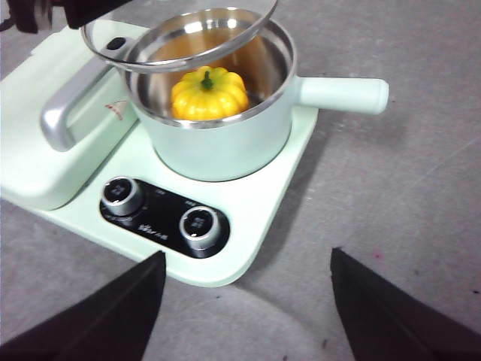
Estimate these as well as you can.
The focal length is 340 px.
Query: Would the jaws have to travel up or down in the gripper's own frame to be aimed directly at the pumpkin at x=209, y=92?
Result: In the gripper frame, pointing straight at the pumpkin at x=209, y=92 requires the gripper to move up.
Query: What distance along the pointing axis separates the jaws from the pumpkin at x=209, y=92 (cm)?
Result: Counting only the direction the gripper points, the pumpkin at x=209, y=92 is ahead of the jaw tips by 23.9 cm.
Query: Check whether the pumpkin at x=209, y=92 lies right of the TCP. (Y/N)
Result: N
